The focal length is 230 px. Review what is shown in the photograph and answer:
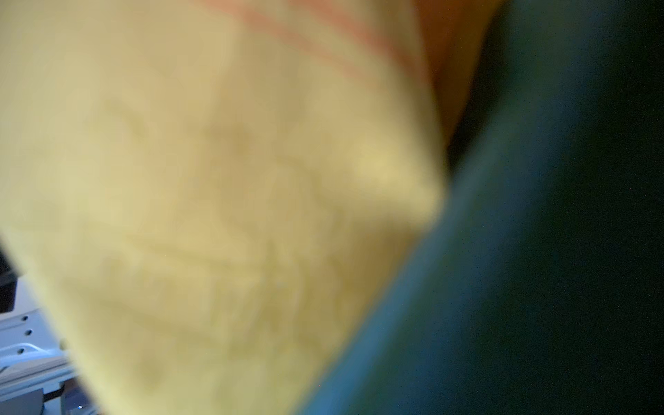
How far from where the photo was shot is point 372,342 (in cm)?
6.8

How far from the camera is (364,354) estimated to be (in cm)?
7.4

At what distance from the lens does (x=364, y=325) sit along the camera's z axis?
0.07 m

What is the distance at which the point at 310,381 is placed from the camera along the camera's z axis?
0.207 feet

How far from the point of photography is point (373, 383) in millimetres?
64

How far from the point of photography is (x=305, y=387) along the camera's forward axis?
0.06 m

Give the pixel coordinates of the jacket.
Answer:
(215, 180)

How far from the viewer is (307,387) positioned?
0.06m

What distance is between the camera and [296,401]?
2.26 inches
